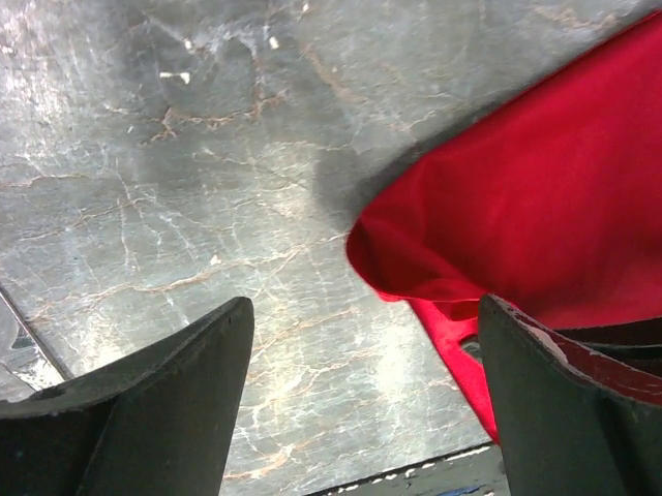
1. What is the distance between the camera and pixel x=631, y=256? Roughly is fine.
Relative to the camera, pixel x=631, y=256 sits at a depth of 27 cm.
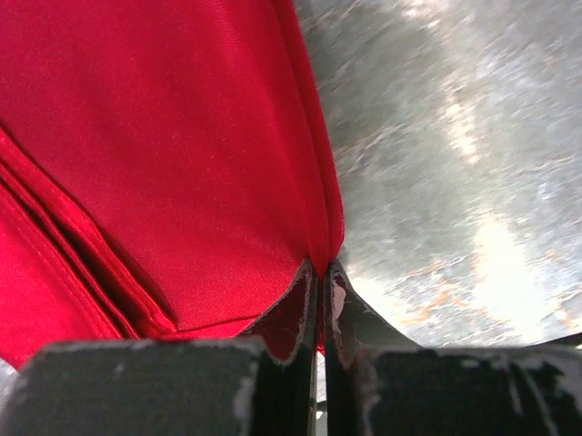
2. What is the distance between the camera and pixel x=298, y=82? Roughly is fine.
Relative to the camera, pixel x=298, y=82 sits at a depth of 11 cm.
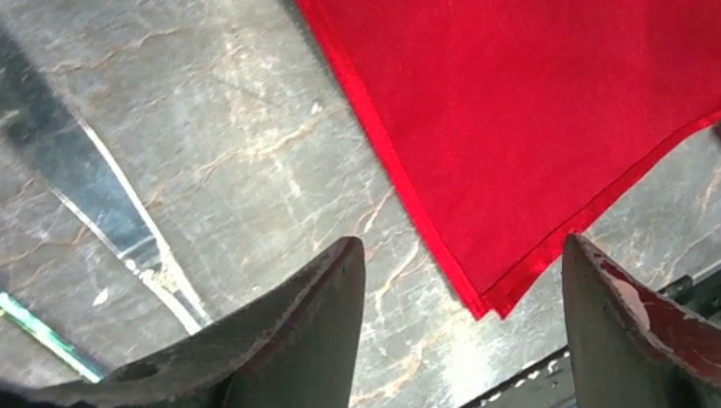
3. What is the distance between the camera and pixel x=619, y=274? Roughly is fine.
Relative to the camera, pixel x=619, y=274 sits at a depth of 11 cm.
